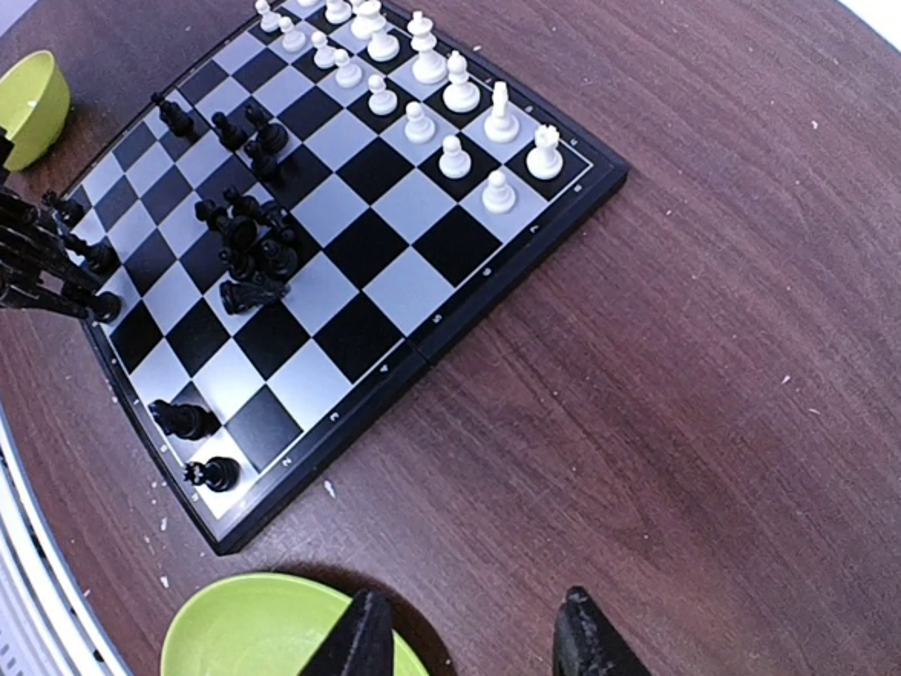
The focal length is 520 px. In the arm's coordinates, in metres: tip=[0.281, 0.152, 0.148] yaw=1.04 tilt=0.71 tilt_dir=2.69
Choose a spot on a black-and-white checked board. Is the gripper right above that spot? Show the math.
Black-and-white checked board: pixel (405, 256)
Where the gripper would land: (493, 542)
Gap right in the picture ≈ -0.038 m
Gap up in the picture ≈ 0.133 m
Picture right, in the arm's axes = (cos(yaw), sin(yaw)) = (cos(1.04), sin(1.04)) = (0.506, 0.862)
Picture up, in the arm's axes = (-sin(yaw), cos(yaw)) = (-0.862, 0.506)
Move = gap right × picture right + gap up × picture up = -0.038 × (0.506, 0.862) + 0.133 × (-0.862, 0.506) = (-0.134, 0.035) m
Goal = tip + move = (0.281, 0.152) + (-0.134, 0.035) = (0.147, 0.187) m
Distance to move = √((-0.134)² + 0.035²) = 0.138 m
Lined up (within 0.02 m)? 0.138 ≥ 0.02, so no
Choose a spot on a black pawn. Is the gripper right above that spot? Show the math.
Black pawn: pixel (181, 420)
Where the gripper would land: (493, 542)
Gap right in the picture ≈ -0.146 m
Gap up in the picture ≈ 0.053 m
Picture right, in the arm's axes = (cos(yaw), sin(yaw)) = (cos(1.04), sin(1.04)) = (0.506, 0.862)
Picture up, in the arm's axes = (-sin(yaw), cos(yaw)) = (-0.862, 0.506)
Move = gap right × picture right + gap up × picture up = -0.146 × (0.506, 0.862) + 0.053 × (-0.862, 0.506) = (-0.120, -0.099) m
Goal = tip + move = (0.281, 0.152) + (-0.120, -0.099) = (0.161, 0.053) m
Distance to move = √((-0.120)² + (-0.099)²) = 0.156 m
Lined up (within 0.02 m)? 0.156 ≥ 0.02, so no
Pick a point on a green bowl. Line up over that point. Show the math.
Green bowl: pixel (37, 115)
Where the gripper would land: (493, 542)
Gap right in the picture ≈ -0.332 m
Gap up in the picture ≈ 0.271 m
Picture right, in the arm's axes = (cos(yaw), sin(yaw)) = (cos(1.04), sin(1.04)) = (0.506, 0.862)
Picture up, in the arm's axes = (-sin(yaw), cos(yaw)) = (-0.862, 0.506)
Move = gap right × picture right + gap up × picture up = -0.332 × (0.506, 0.862) + 0.271 × (-0.862, 0.506) = (-0.402, -0.149) m
Goal = tip + move = (0.281, 0.152) + (-0.402, -0.149) = (-0.121, 0.003) m
Distance to move = √((-0.402)² + (-0.149)²) = 0.429 m
Lined up before moving (within 0.02 m)? 0.429 ≥ 0.02, so no
